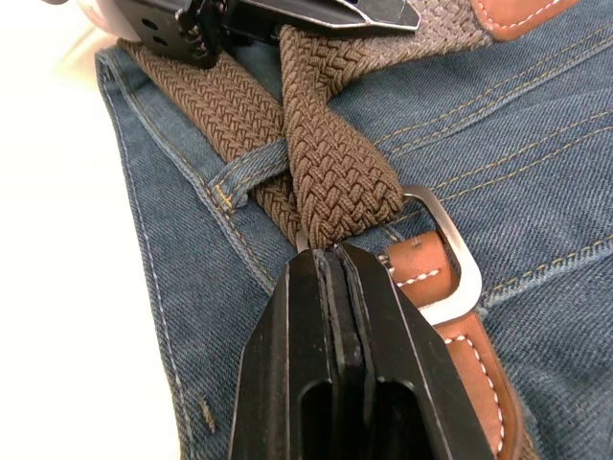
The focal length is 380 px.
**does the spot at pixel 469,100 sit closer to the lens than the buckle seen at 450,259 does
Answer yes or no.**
No.

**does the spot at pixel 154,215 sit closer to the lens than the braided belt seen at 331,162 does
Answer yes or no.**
No.

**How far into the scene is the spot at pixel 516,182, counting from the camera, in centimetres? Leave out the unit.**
12

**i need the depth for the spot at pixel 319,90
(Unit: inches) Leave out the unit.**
5

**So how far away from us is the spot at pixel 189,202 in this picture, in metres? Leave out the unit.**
0.14

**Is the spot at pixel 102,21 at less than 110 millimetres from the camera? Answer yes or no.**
No.

